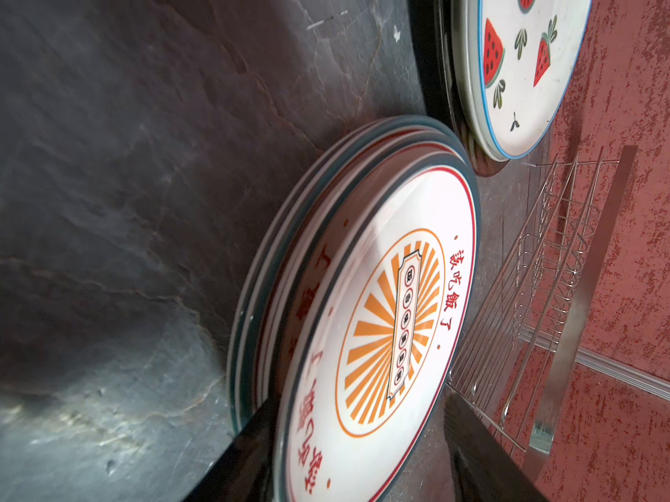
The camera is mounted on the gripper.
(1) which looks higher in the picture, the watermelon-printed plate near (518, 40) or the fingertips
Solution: The watermelon-printed plate near (518, 40).
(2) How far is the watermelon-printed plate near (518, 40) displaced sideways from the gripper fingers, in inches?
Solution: Right by 4.4 in.
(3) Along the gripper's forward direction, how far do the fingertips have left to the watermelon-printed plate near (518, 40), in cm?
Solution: 18.1 cm.
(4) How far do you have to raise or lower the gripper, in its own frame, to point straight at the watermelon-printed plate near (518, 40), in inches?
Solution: Up by 4.8 in.
